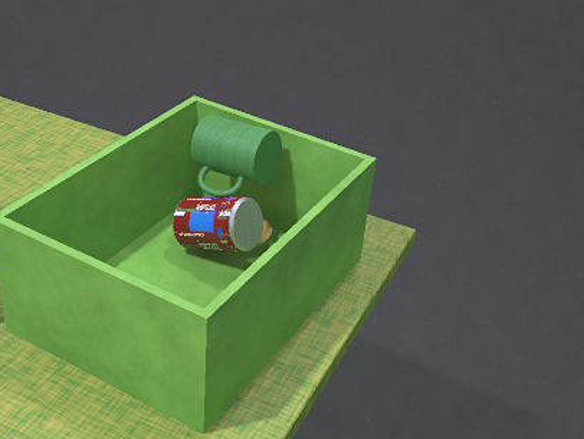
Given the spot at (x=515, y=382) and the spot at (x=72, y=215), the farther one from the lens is the spot at (x=515, y=382).
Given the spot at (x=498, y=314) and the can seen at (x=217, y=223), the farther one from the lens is the spot at (x=498, y=314).
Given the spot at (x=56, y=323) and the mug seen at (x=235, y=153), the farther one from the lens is the mug seen at (x=235, y=153).
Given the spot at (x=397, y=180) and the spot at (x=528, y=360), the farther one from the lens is the spot at (x=397, y=180).
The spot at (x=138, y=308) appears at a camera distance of 89cm.
